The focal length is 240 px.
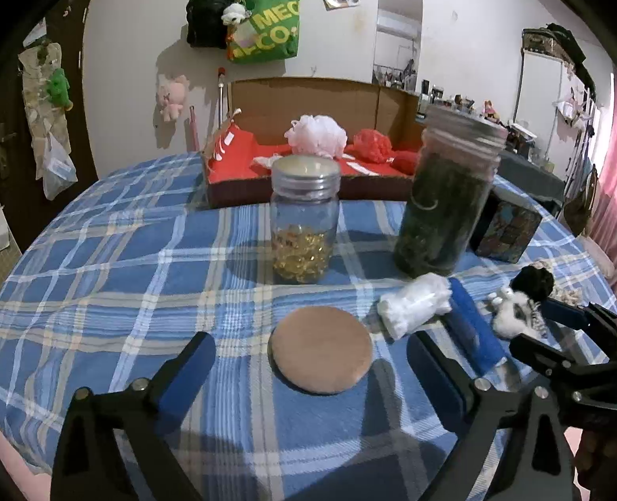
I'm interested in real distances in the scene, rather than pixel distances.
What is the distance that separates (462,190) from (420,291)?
0.07 metres

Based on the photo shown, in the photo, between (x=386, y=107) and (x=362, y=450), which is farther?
(x=386, y=107)

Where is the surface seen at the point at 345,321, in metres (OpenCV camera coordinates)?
(0.021, 0.040, 0.132)

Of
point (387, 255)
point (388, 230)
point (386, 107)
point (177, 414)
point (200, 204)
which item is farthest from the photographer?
point (386, 107)

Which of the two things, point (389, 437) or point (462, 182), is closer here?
point (389, 437)

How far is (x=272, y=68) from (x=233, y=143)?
104.1 cm

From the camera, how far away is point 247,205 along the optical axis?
0.744ft

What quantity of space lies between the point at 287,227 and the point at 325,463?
0.13 metres

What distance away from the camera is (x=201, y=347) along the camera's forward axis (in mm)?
90

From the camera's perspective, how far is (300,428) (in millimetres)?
91

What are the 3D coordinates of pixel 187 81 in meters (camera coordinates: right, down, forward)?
(-0.639, -0.909, 0.939)

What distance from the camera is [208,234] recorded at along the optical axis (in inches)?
7.87

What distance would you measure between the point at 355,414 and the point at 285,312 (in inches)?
2.85

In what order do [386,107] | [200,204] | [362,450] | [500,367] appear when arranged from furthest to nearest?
1. [386,107]
2. [200,204]
3. [500,367]
4. [362,450]

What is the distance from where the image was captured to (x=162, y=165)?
38.0 cm

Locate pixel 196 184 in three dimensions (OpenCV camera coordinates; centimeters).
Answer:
(-15.0, -9.0, 29.4)

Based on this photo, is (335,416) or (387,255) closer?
(335,416)

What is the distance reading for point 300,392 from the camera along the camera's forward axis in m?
0.11

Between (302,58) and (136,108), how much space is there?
968 mm

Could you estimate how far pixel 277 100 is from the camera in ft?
1.26

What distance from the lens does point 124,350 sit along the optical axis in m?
0.11

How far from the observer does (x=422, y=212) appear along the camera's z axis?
0.490 ft
